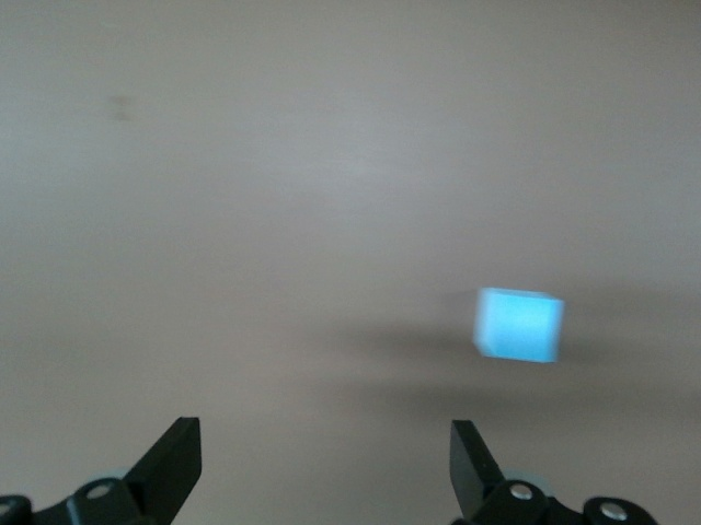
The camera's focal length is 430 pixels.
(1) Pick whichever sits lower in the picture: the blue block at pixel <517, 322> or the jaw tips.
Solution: The jaw tips are lower in the picture.
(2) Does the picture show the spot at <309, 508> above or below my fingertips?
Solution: In the picture, the spot at <309, 508> is below the fingertips.
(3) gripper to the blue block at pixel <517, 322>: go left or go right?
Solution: Confirmed: right.
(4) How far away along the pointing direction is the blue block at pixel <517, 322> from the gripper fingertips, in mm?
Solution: Around 225 millimeters to go.
